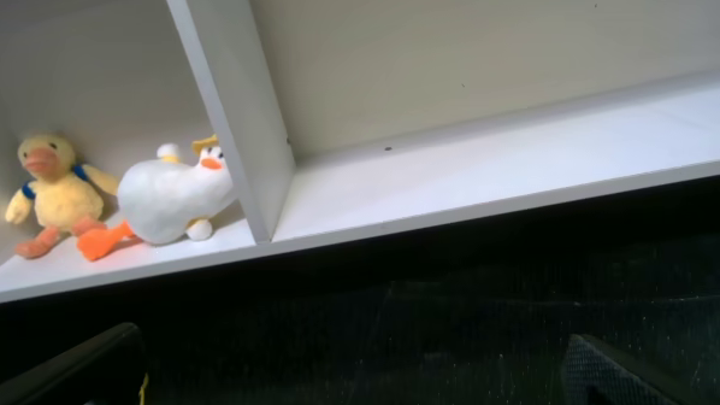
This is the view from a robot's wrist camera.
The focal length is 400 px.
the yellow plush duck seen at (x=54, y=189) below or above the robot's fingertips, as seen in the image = above
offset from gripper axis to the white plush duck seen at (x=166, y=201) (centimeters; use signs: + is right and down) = -14.6, 7.6
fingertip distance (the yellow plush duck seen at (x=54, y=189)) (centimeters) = 44.0
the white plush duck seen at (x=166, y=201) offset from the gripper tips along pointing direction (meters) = 0.224
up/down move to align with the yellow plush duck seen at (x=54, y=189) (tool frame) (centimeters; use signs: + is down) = 10.2
